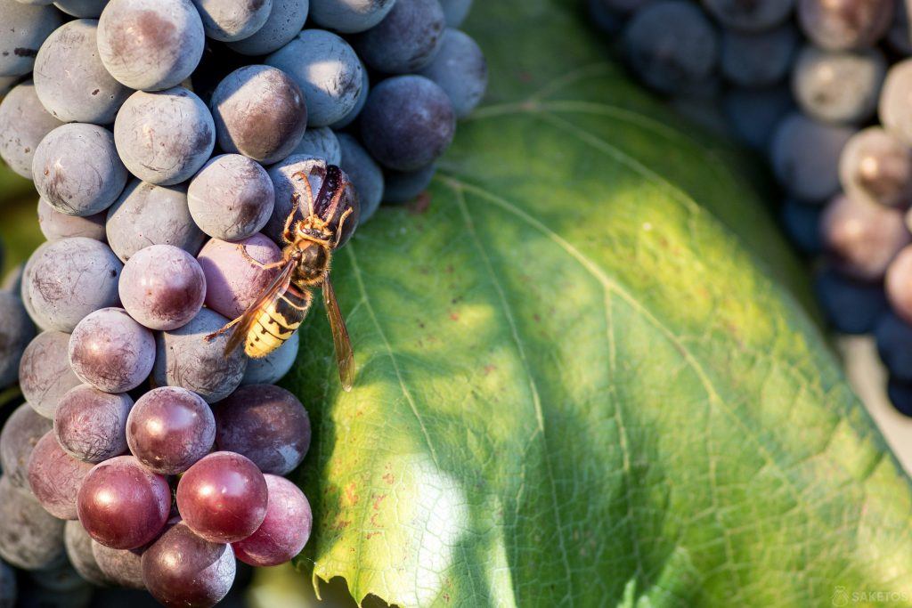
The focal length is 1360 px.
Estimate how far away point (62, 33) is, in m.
0.181
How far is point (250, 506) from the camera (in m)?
0.178
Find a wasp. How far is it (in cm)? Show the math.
Location: (303, 272)
Opposite edges: (266, 354), (337, 166)
Apparent size = sqrt((337 - 266)^2 + (354 - 166)^2) = 201 px
Actual size ≈ 2.8 cm
Depth = focal length * actual size / apparent size = 1360 * 2.8 / 201 = 18.9 cm
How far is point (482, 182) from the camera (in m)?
0.244
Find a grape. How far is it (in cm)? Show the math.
Location: (77, 77)
Opposite edges: (58, 29), (97, 124)
Apparent size = sqrt((97 - 58)^2 + (124 - 29)^2) = 103 px
Actual size ≈ 1.4 cm
Depth = focal length * actual size / apparent size = 1360 * 1.4 / 103 = 18.5 cm
